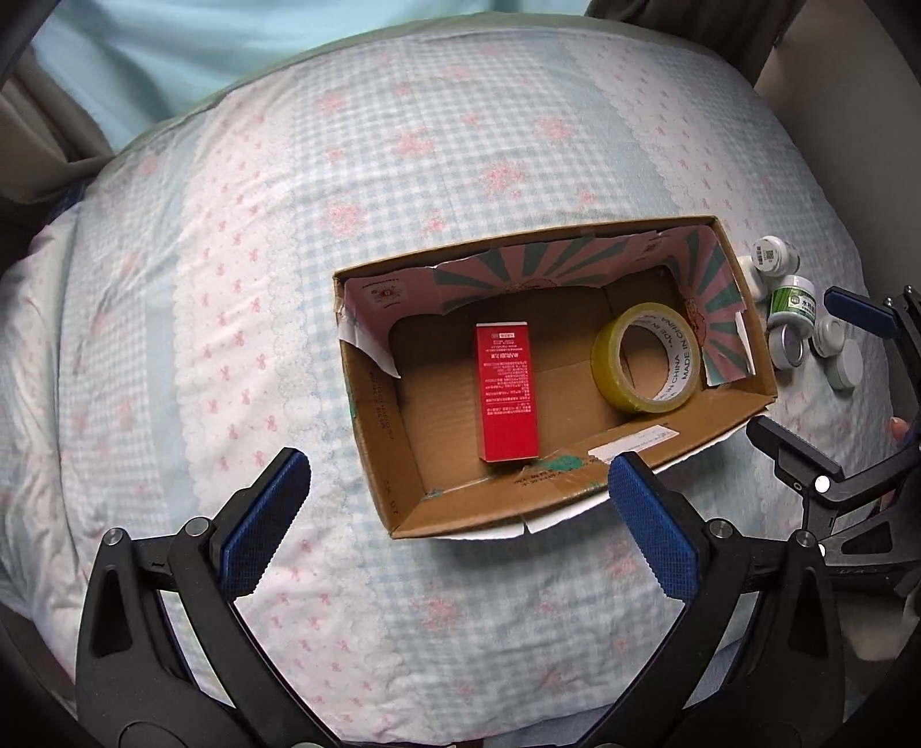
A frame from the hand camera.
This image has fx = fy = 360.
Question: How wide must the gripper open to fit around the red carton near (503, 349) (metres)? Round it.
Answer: 0.04 m

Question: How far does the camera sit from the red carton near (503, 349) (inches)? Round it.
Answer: 11 in

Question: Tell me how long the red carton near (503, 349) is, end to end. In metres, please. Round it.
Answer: 0.10 m

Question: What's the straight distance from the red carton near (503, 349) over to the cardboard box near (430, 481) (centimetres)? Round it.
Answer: 13 cm

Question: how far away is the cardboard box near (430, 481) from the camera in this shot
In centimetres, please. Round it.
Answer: 28 cm

